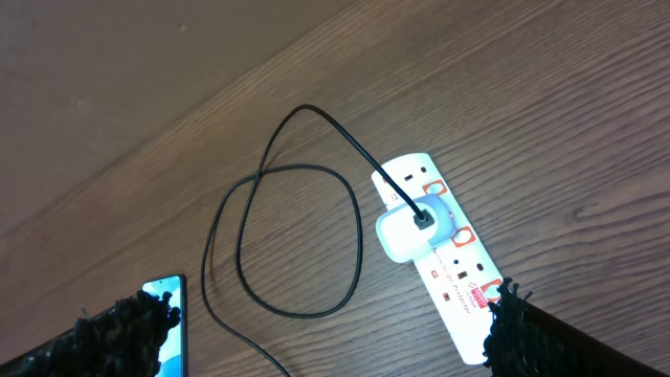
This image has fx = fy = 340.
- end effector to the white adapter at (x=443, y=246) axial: 20 centimeters
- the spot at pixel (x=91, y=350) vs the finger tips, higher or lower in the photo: lower
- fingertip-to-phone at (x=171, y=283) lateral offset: left by 22 centimeters
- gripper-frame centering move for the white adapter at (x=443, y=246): right by 10 centimeters / down by 12 centimeters
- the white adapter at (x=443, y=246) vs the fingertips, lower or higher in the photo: higher
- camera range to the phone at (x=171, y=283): 46 centimeters
